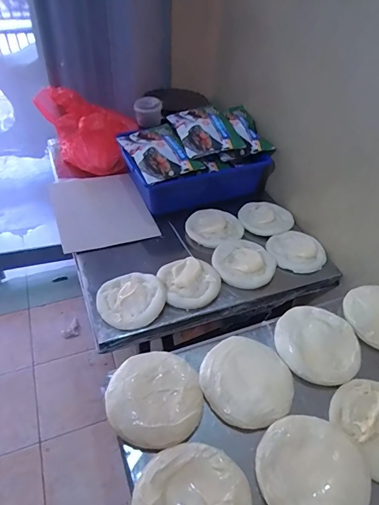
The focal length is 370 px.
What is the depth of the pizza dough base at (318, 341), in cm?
65.3
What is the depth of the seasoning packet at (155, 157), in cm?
103.1
